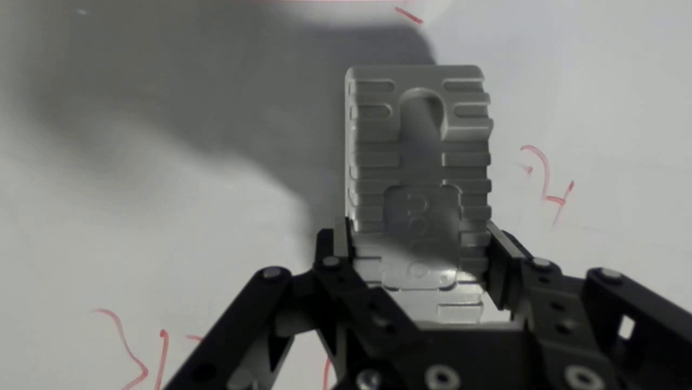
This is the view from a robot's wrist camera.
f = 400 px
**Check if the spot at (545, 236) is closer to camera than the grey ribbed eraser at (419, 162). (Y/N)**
N

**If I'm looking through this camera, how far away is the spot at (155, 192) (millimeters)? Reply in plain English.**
In camera coordinates, the spot at (155, 192) has a depth of 194 millimeters.

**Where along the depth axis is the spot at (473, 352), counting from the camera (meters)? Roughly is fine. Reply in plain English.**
The distance between the lens and the spot at (473, 352) is 0.09 meters.

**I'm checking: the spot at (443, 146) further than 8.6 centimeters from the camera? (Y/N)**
Y

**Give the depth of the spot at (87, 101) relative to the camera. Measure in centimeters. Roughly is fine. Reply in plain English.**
The estimated depth of the spot at (87, 101) from the camera is 19 centimeters.

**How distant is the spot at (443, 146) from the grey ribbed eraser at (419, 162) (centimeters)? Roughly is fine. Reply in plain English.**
In the real scene, the grey ribbed eraser at (419, 162) and the spot at (443, 146) are separated by 1 centimeter, point to point.

